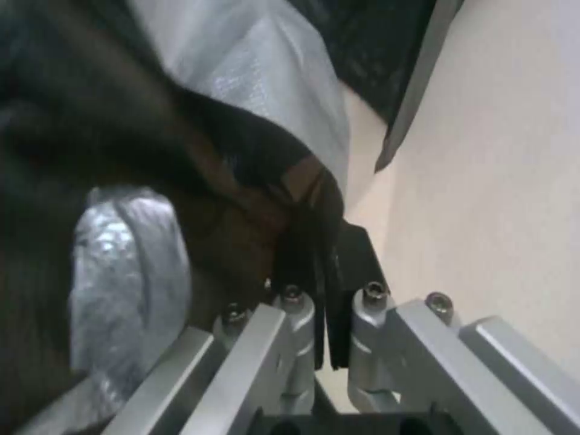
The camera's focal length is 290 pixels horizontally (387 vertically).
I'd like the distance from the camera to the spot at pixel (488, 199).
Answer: 14.0 inches
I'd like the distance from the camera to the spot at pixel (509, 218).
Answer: 13.7 inches
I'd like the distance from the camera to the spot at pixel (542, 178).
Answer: 12.7 inches
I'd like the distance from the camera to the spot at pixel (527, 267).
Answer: 13.8 inches
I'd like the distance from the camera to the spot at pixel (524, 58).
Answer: 12.1 inches
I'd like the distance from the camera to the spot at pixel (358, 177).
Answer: 17.7 inches
